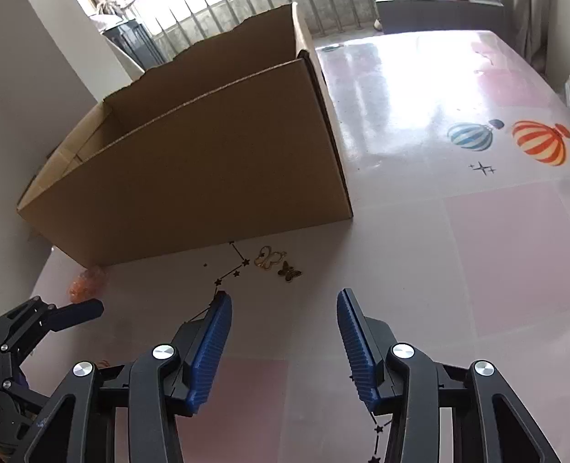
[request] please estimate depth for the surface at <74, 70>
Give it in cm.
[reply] 69.6
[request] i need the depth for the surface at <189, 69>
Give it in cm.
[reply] 27.5
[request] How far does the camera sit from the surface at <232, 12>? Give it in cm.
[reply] 153.7
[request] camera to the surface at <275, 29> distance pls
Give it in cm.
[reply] 24.4
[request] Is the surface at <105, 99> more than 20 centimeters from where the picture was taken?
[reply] yes
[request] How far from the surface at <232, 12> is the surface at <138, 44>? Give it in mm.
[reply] 775
